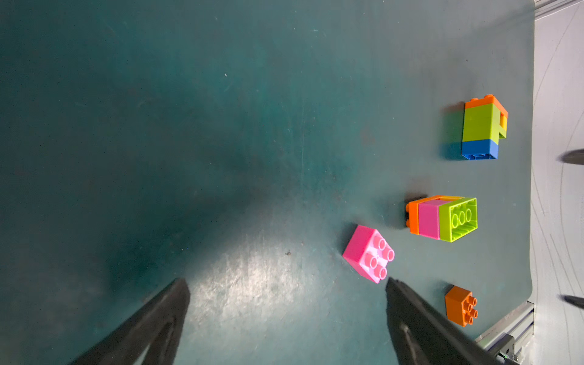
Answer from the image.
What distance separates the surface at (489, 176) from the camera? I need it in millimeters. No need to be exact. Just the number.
350

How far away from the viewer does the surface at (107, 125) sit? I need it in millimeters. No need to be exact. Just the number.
94

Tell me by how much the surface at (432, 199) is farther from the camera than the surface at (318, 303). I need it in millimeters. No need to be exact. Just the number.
69

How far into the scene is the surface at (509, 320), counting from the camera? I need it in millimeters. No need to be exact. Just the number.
406

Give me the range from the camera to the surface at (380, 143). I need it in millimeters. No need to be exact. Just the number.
197

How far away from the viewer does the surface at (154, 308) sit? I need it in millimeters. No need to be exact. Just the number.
74

